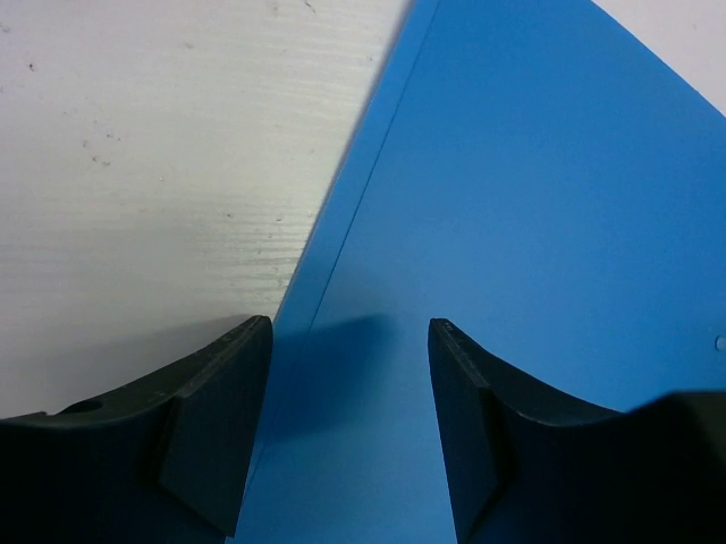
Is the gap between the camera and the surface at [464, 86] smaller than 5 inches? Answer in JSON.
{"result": false}
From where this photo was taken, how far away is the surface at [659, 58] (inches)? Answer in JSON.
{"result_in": 8.7}
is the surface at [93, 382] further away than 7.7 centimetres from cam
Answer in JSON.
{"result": true}
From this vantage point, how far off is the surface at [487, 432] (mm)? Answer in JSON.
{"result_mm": 79}
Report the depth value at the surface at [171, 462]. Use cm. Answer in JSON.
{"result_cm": 7.5}
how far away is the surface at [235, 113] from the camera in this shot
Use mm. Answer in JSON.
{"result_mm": 143}
